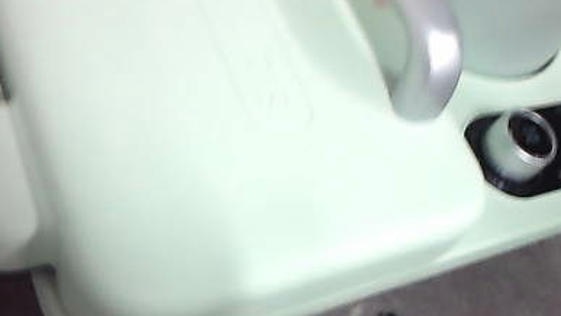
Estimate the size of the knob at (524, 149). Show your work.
Physical span ≈ 3.3 cm
Edge pixels: (496, 121), (544, 169)
Span in pixels = √((544 − 496)² + (169 − 121)²) = 68 px
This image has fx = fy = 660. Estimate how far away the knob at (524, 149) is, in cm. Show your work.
Depth = focal length × physical span / span in pixels = 660 × 3.3 / 68 = 32.0 cm
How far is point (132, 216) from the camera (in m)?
0.206
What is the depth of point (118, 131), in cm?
21.9
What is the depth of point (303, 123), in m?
0.255
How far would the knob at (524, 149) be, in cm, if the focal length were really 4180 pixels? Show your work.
Depth = focal length × physical span / span in pixels = 4180 × 3.3 / 68 = 202.9 cm
